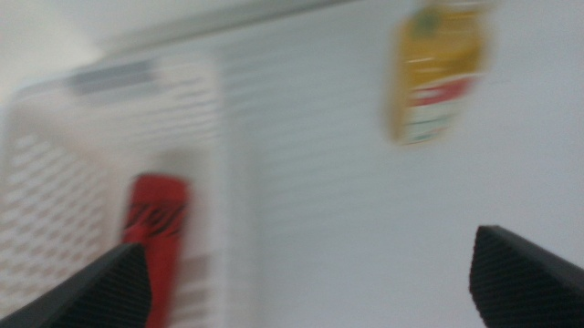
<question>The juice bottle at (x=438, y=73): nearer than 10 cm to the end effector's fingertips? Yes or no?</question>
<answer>no</answer>
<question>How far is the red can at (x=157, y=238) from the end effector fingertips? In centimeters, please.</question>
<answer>The fingertips are 28.8 cm from the red can at (x=157, y=238).</answer>
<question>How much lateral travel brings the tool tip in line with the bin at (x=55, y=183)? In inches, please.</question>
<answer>Just about 8.4 in to the left.</answer>
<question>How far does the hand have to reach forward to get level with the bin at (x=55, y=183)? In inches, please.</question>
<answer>The bin at (x=55, y=183): 9.4 in.</answer>
